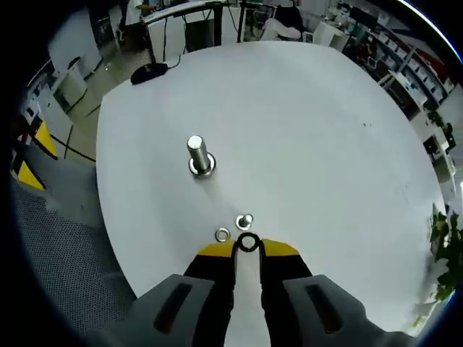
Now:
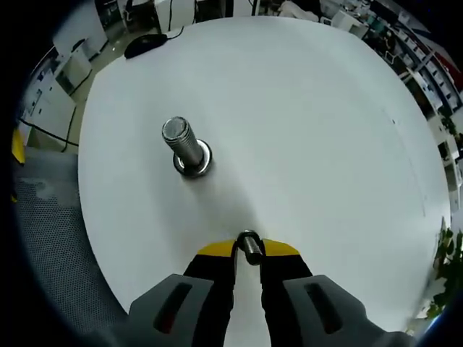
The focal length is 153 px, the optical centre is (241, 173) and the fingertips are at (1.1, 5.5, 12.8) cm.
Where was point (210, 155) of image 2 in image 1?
[214, 162]
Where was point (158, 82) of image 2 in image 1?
[166, 106]
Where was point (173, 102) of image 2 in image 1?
[181, 123]
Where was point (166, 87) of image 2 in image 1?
[173, 111]
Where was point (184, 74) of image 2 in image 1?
[187, 101]
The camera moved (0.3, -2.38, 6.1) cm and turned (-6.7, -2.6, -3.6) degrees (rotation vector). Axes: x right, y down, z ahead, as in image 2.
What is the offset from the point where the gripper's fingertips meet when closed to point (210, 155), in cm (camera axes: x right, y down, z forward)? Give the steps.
In image 1: (214, 162)
Lens distortion: small
Without the rotation = (214, 162) rotated by (6.7, 2.6, 3.6) degrees = (222, 142)
Disparity in y = 142 - 155 = -13 px
Pixels from centre = 142 - 173 = -31 px
Depth = (focal length * move down - pixels from centre * move ahead) / disparity = (153 * (-2.38) - (-31) * 6.1) / (-13) = (-364.14 - (-189.1)) / (-13) = -175.04 / (-13) = 13.5 cm
Right of the camera = (x - centre x) * depth / focal length = (210 - 241) * 13.5 / 153 = -2.7 cm
Down from the camera = (y - centre y) * depth / focal length = (155 - 173) * 13.5 / 153 = -1.6 cm
From the fingertips = (right, down, depth) - fingertips = (-2.7, -1.6, 13.5) - (1.1, 5.5, 12.8) = (-3.8, -7.1, 0.7) cm
If I closed now, would that point be between the fingertips? no
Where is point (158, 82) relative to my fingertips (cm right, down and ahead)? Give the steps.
In image 1: (166, 106)
Lens distortion: too large to triangulate
Depth: about 17.8 cm
Right of the camera: about -12.7 cm
Down from the camera: about -14.0 cm
From the fingertips = (right, down, depth) - fingertips = (-12.7, -14.0, 17.8) - (1.1, 5.5, 12.8) = (-13.8, -19.5, 5.0) cm
If I closed now, would that point be between the fingertips? no
